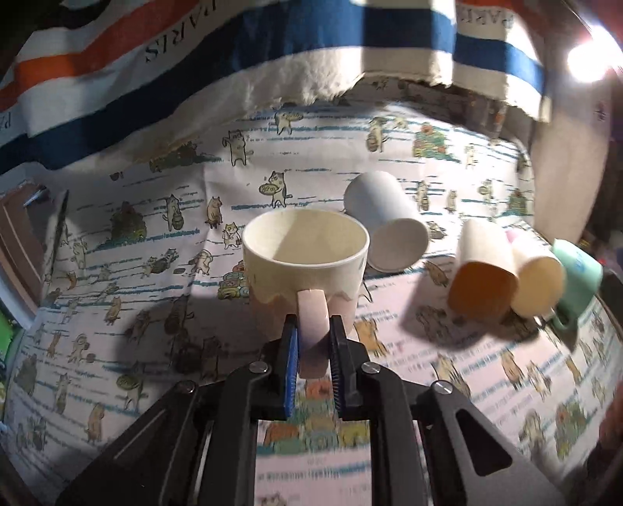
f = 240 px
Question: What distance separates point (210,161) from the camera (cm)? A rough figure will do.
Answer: That's 29 centimeters.

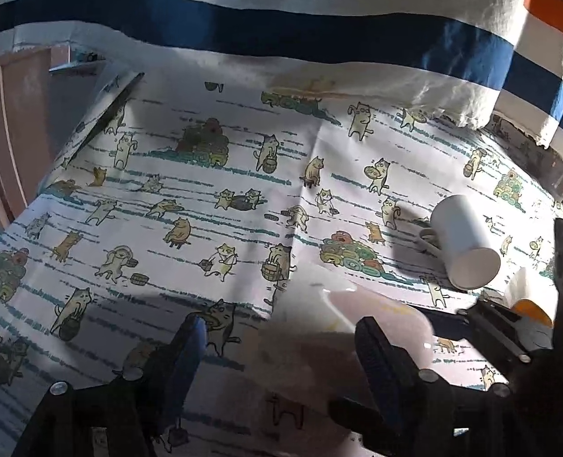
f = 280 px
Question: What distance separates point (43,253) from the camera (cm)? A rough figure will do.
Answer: That's 20 centimeters.

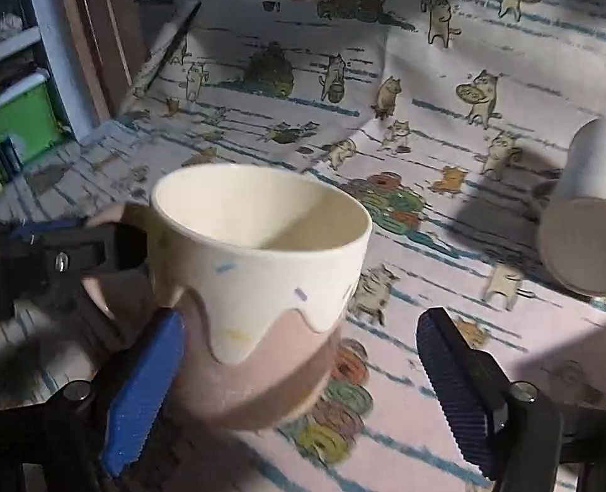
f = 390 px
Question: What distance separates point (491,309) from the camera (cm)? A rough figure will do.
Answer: That's 20 centimeters.

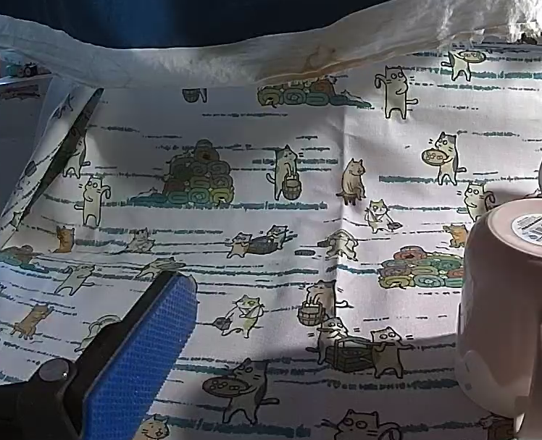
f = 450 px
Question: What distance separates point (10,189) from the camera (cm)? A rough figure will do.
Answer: That's 46 centimeters.

